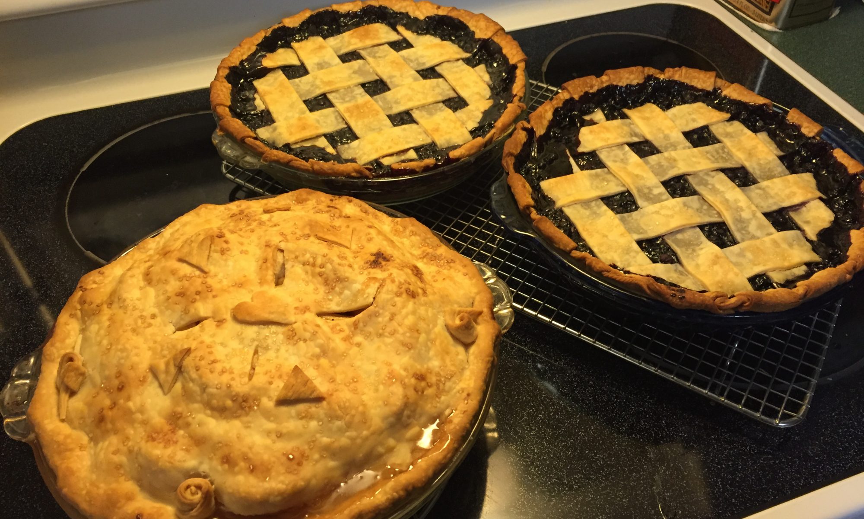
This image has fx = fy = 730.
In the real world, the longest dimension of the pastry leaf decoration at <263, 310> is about 1.3 in.
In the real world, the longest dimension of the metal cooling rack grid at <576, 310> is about 16.4 in.
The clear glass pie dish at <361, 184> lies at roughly 20.4 in from the camera.
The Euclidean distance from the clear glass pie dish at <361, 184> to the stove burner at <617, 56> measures 13.3 in.
